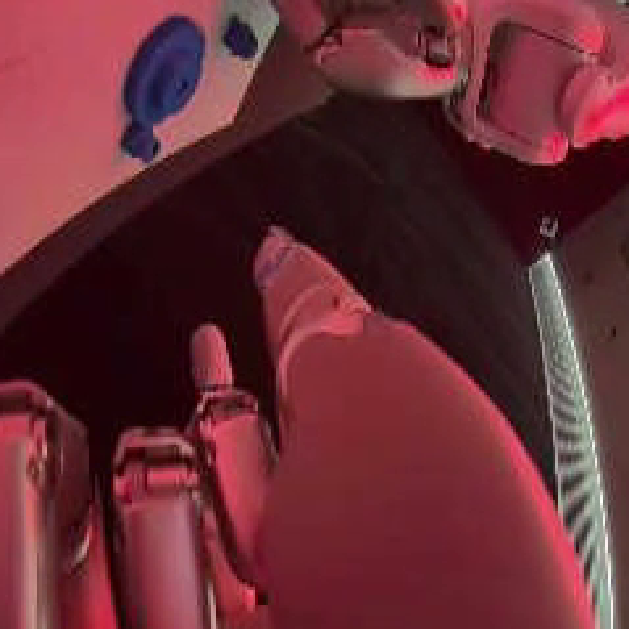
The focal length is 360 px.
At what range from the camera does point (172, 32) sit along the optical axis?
0.595 ft

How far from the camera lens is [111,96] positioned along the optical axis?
18.2 cm

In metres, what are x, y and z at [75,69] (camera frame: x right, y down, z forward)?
(-0.117, -0.104, 0.143)

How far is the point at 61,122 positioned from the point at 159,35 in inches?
2.66

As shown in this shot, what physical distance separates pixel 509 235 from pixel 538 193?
0.37 m

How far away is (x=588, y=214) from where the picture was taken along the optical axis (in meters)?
2.27

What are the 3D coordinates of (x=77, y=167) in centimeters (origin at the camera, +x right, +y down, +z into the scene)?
(-14.8, -8.1, 19.3)

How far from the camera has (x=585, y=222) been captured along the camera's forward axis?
89.98 inches

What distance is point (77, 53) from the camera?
13.8 cm

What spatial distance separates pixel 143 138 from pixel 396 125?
2.05 m

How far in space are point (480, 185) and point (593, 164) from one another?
2.892 feet

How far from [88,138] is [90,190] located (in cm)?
4.4

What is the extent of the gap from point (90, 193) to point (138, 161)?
47 mm

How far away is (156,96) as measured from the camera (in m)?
0.20

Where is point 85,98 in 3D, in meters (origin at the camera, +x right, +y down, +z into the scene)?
(-0.123, -0.101, 0.163)

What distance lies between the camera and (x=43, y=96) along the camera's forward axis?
134 millimetres

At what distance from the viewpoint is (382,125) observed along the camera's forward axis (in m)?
1.87

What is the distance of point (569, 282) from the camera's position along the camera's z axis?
2.21 metres
